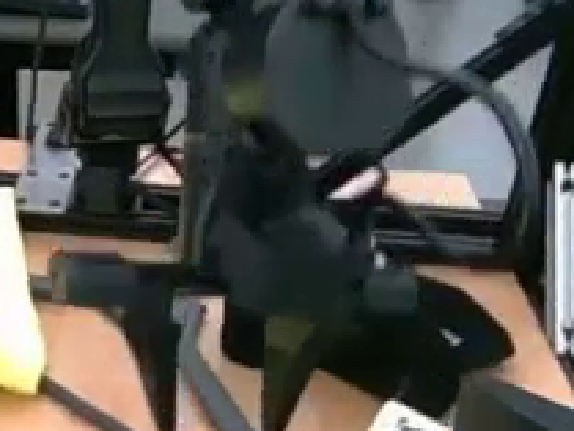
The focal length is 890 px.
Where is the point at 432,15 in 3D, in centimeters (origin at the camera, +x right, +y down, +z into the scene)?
(59.2, -86.4, 412.9)

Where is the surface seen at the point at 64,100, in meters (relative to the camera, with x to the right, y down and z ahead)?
(-0.194, -0.101, 0.759)

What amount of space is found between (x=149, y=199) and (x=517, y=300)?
32.4 cm

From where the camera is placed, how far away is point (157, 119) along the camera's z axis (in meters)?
0.746

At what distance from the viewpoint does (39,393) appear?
59.4 centimetres

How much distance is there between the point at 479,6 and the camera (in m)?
4.290

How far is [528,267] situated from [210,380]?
327mm

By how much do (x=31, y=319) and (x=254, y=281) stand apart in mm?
291

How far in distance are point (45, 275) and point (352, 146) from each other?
16.32 inches

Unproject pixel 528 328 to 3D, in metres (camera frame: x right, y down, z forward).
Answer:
(0.185, 0.091, 0.765)

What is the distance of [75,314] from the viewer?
2.235 ft

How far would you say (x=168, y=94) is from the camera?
74.1 centimetres

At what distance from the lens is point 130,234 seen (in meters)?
0.791

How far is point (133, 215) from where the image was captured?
2.609 feet

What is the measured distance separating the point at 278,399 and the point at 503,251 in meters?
0.413

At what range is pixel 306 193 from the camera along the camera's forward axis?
0.411m

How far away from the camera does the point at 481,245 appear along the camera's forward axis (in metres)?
0.844
